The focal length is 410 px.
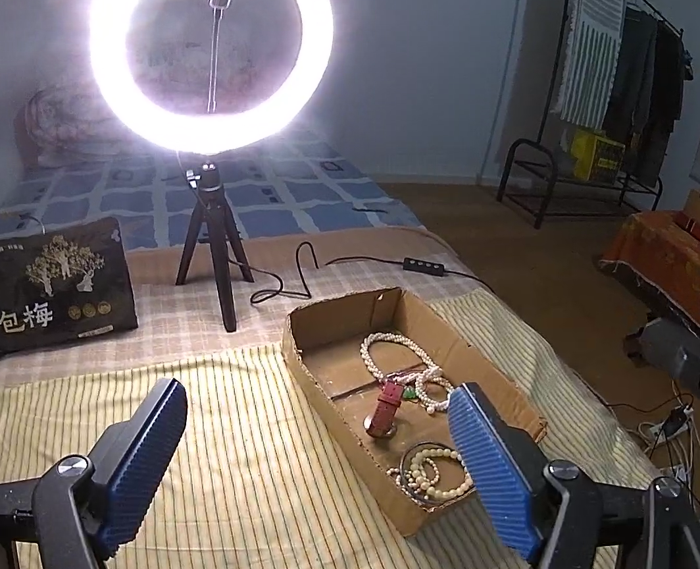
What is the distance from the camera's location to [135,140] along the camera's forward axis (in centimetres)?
100.5

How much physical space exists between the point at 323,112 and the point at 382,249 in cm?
121.6

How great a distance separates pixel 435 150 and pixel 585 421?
1855 millimetres

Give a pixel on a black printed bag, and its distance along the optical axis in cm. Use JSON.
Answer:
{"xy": [39, 294], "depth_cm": 36.8}

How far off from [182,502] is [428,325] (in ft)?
1.090

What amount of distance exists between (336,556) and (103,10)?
0.520 meters

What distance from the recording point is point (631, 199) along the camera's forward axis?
2.708 meters

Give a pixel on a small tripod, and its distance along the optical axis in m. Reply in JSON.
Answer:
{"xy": [220, 264], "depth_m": 0.481}

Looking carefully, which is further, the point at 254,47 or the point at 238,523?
the point at 254,47

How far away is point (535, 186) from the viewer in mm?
2392

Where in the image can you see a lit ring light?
(210,37)

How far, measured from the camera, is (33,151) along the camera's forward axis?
2.849ft

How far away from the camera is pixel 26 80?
816 mm

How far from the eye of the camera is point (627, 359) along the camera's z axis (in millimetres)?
1086

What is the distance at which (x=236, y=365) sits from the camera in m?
0.433

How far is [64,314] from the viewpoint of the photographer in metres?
0.393

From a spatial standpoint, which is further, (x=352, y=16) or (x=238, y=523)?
(x=352, y=16)

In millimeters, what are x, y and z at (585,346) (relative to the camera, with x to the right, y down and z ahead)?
(755, 197, 1127)

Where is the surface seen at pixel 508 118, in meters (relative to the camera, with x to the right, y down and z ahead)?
(0.934, -0.949, 2.091)

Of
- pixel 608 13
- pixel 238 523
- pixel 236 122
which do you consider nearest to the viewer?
pixel 238 523
